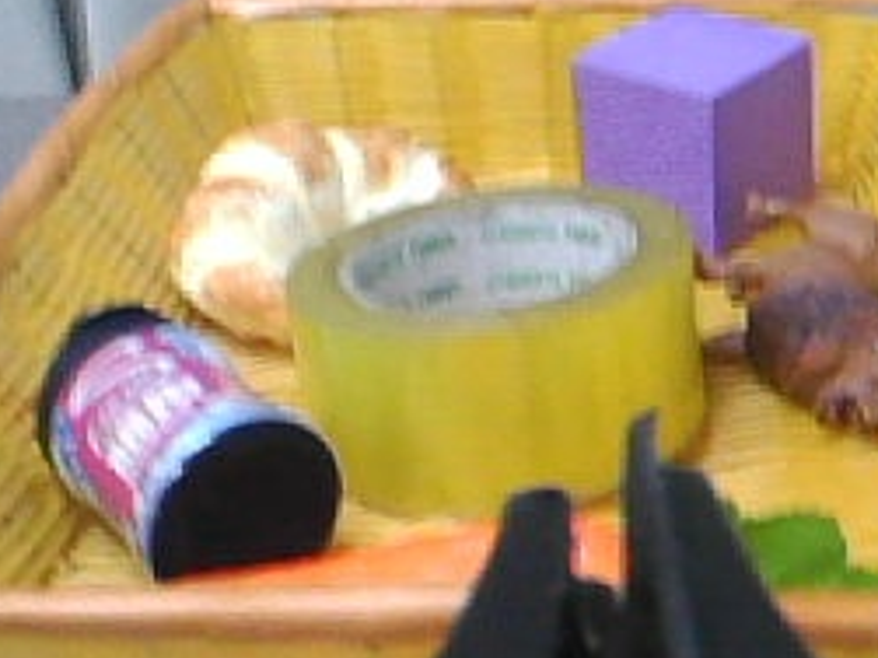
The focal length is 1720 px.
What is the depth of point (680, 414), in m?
0.450
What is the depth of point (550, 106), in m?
0.651
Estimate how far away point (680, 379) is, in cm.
44.8
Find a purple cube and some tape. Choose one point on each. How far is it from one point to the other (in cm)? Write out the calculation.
Purple cube: pixel (697, 103), depth ≈ 54.9 cm
Tape: pixel (487, 337), depth ≈ 41.4 cm
Offset across the image ≈ 8.4 cm
Depth offset = 54.9 - 41.4 = 13.5 cm
Distance = sqrt(offset across the image^2 + depth offset^2) = sqrt(8.4^2 + 13.5^2) = 15.9 cm
